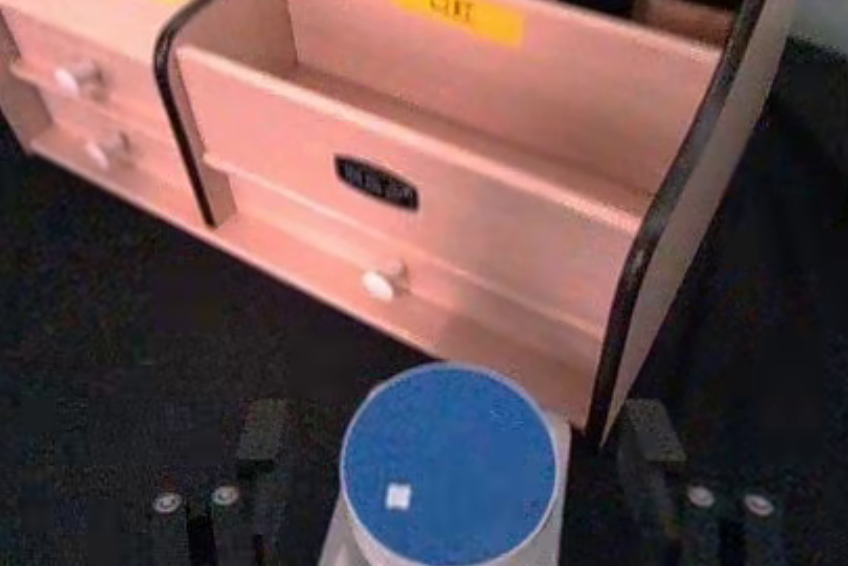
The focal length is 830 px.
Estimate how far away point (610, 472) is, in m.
0.253
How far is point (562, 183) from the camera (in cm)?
28.1
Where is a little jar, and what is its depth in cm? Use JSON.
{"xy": [451, 468], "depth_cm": 20.0}
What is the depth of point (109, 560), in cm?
24.1
